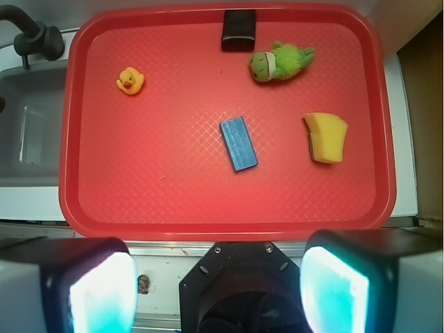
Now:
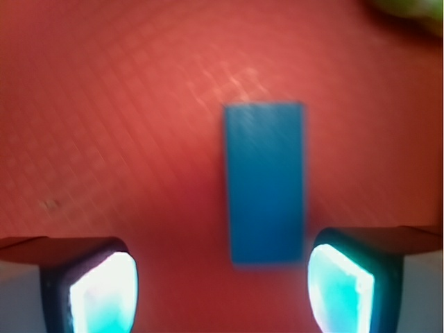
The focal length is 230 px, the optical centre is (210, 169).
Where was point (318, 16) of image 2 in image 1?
[240, 84]
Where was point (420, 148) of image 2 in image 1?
[292, 115]
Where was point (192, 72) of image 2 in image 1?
[203, 113]
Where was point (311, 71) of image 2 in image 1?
[243, 102]
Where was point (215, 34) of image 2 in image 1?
[208, 99]
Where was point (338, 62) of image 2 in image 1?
[252, 96]
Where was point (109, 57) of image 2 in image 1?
[173, 115]
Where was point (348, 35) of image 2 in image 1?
[252, 86]
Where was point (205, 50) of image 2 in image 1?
[206, 105]
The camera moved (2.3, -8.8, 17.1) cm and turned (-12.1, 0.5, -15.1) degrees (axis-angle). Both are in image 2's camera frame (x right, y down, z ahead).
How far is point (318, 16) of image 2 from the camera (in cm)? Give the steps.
Same point in image 1: (240, 84)
Lens distortion: too large to triangulate
Depth by eye ≈ 9.7 cm
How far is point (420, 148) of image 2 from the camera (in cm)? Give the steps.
Same point in image 1: (292, 115)
Lens distortion: too large to triangulate
Depth by eye ≈ 10.1 cm
